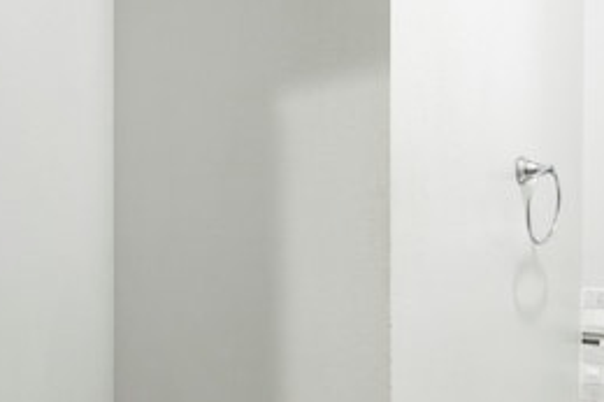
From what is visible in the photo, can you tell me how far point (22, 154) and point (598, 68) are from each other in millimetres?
1394

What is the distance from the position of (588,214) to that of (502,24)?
0.62 meters

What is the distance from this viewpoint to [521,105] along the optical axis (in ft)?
4.11

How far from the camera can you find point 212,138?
121cm

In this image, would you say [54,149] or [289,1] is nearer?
[289,1]

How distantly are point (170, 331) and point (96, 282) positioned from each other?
0.78 ft

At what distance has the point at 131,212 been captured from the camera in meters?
1.38

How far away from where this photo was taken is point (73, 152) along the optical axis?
4.49 feet

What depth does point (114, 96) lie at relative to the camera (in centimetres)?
144

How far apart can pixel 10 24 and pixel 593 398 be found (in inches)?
63.2

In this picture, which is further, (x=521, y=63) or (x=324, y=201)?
(x=521, y=63)

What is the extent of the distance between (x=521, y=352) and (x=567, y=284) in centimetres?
31

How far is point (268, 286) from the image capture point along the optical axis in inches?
42.7

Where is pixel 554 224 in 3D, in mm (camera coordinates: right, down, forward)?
(615, 58, 1352)

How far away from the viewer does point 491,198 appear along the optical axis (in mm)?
1137

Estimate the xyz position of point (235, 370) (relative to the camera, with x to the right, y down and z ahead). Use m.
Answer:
(-0.12, 0.33, 1.14)

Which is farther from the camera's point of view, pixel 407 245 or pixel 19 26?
pixel 19 26

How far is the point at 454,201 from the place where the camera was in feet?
3.40

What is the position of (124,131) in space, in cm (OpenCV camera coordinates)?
(-39, -15, 141)

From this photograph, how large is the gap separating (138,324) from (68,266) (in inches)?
7.6

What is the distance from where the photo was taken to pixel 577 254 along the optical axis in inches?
58.5
